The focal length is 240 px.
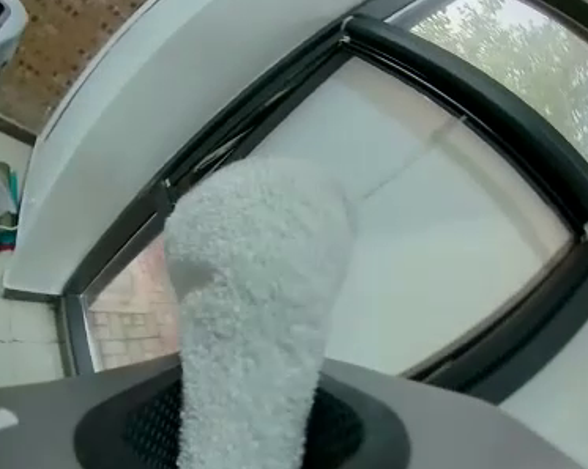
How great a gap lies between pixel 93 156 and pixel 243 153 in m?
0.456

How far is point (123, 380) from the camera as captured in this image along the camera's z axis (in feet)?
0.196

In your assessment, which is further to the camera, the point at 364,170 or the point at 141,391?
the point at 364,170

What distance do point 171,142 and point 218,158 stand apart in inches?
6.26

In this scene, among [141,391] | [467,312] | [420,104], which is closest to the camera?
[141,391]

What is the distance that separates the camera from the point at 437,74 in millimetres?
466

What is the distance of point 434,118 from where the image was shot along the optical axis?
1.634 ft

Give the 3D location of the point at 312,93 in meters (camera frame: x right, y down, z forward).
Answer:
(0.069, -0.437, 0.688)

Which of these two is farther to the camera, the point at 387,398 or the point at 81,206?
the point at 81,206

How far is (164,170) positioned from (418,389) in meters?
0.806

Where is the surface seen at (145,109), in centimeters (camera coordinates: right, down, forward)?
(-38.5, -34.3, 51.9)

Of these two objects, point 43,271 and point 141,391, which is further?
point 43,271

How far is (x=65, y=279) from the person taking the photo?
71.5 centimetres

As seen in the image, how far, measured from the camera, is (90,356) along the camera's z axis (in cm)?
75.2

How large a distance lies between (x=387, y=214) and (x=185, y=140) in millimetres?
604

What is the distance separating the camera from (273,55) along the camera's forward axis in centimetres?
60.3

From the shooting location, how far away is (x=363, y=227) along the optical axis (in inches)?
19.66

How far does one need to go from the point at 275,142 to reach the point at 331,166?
0.215 m

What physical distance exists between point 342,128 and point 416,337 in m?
0.509

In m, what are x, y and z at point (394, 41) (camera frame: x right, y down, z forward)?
(0.275, -0.488, 0.507)

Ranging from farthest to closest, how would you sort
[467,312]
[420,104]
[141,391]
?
[420,104], [467,312], [141,391]

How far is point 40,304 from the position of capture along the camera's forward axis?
706 mm

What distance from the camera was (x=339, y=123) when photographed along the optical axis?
60.9 centimetres
